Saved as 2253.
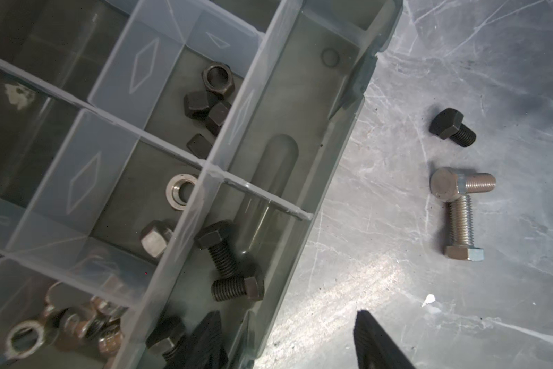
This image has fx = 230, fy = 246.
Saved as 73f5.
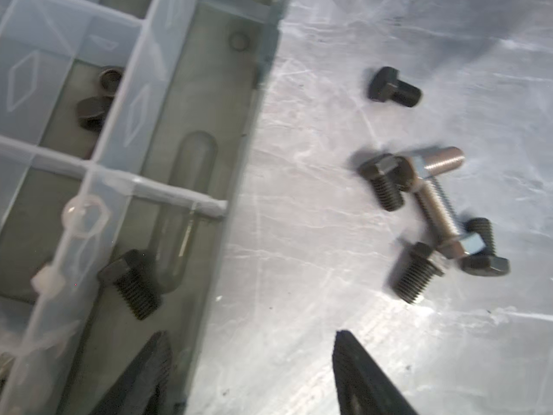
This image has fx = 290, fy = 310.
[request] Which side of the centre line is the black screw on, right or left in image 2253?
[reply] Right
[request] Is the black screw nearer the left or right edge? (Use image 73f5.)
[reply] Left
